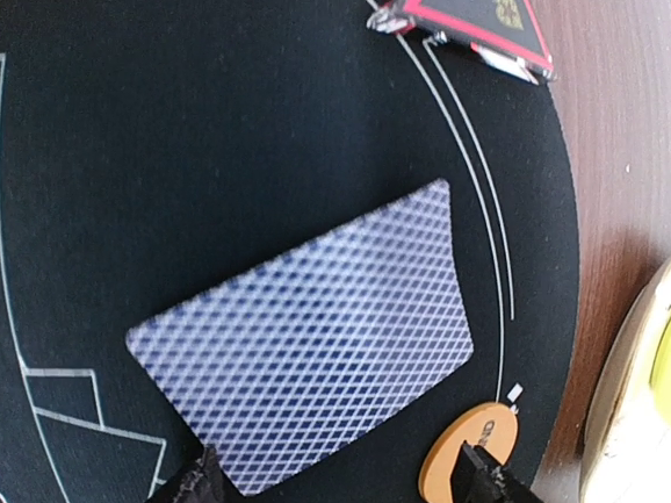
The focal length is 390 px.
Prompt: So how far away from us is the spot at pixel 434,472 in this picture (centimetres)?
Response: 12.3 cm.

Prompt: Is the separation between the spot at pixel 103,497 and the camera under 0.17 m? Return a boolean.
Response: True

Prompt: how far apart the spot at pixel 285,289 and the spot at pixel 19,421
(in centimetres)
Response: 7.6 cm.

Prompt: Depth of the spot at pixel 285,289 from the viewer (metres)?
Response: 0.089 m.

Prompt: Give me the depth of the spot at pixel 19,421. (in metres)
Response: 0.068 m.

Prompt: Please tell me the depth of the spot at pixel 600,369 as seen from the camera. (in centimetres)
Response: 18.1 cm.

